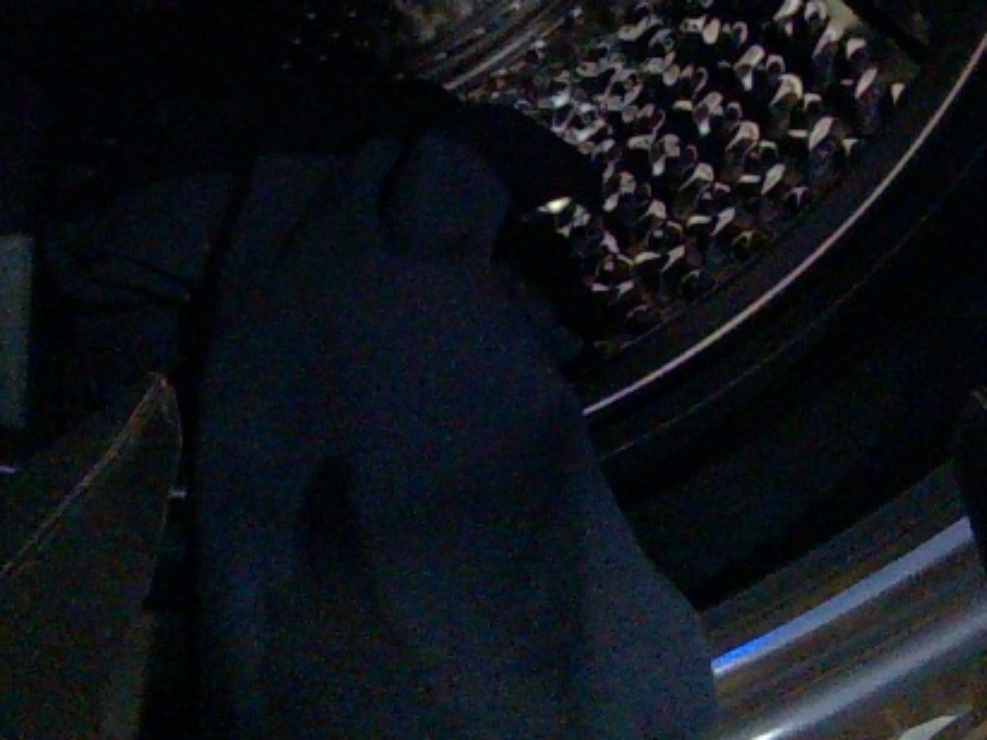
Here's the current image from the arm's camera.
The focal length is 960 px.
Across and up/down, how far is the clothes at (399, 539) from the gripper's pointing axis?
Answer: 28 mm to the left; 128 mm down
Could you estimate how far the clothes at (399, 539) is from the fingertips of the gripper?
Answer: 165 mm
